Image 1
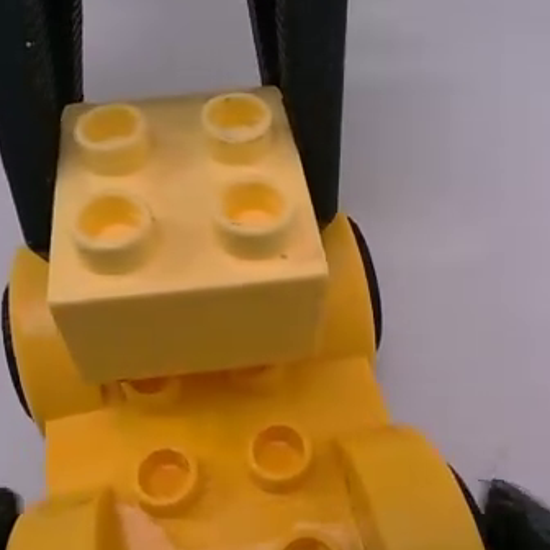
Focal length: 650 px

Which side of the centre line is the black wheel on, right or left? Right.
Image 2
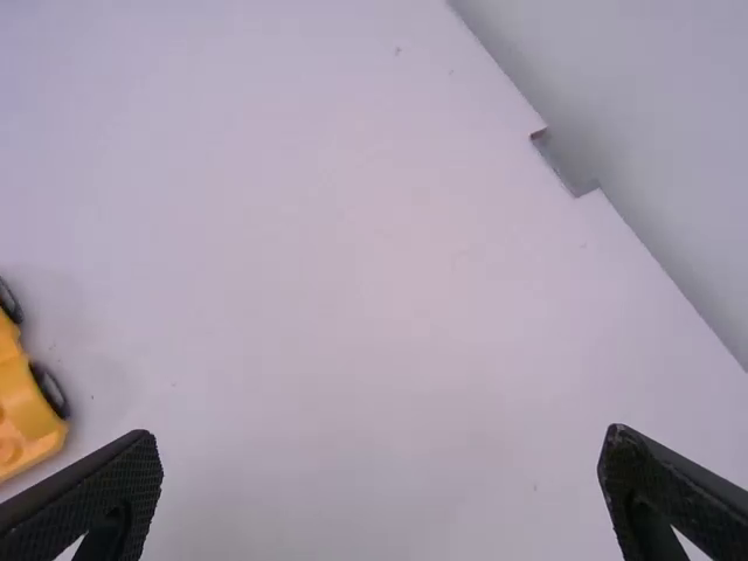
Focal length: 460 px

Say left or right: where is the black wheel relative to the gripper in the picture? Left.
